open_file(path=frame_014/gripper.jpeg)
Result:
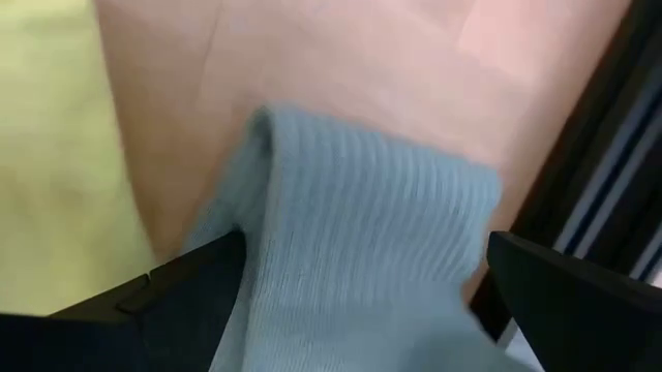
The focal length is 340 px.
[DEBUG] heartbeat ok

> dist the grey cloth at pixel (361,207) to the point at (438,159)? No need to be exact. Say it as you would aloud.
four centimetres
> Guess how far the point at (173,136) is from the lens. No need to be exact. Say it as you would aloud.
ten centimetres
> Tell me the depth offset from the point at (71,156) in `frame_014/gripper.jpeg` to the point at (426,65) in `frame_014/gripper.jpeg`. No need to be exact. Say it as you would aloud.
three centimetres
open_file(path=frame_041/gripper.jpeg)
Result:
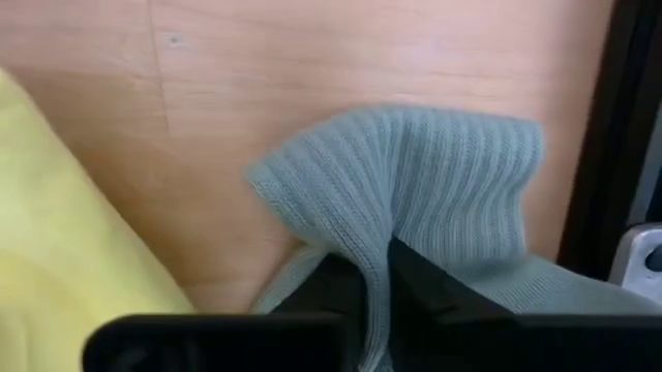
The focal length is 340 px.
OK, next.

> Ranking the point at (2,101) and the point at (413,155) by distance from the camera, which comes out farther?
the point at (413,155)
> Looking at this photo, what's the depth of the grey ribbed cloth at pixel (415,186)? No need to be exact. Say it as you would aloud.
ten centimetres
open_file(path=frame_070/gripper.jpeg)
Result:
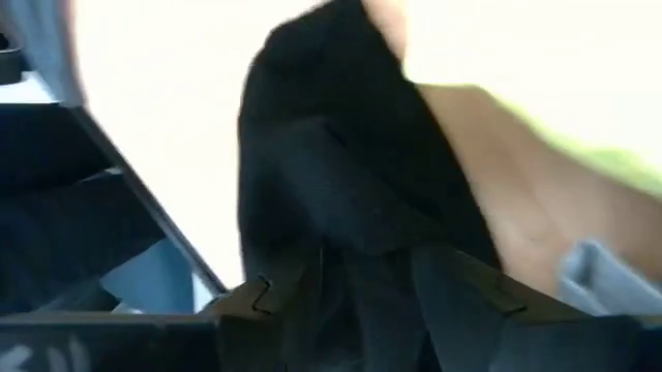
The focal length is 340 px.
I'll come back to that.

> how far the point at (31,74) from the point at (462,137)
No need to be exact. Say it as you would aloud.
twenty-five centimetres
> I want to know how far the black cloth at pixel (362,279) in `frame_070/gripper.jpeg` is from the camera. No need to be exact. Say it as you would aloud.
eleven centimetres
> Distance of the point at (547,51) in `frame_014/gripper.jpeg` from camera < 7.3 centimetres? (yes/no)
no
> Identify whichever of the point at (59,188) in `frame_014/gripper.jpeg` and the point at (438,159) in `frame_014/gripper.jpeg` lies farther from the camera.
the point at (438,159) in `frame_014/gripper.jpeg`
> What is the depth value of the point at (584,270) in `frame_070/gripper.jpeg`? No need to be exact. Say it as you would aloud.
ten centimetres
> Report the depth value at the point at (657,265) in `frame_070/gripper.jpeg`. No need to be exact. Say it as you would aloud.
ten centimetres
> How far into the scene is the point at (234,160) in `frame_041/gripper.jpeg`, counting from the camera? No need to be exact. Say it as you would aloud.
eight centimetres
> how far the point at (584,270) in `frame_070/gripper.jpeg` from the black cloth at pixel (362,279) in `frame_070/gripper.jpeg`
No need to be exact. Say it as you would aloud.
seven centimetres
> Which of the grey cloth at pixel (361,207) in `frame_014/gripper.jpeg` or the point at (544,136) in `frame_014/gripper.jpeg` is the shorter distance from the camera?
the grey cloth at pixel (361,207) in `frame_014/gripper.jpeg`
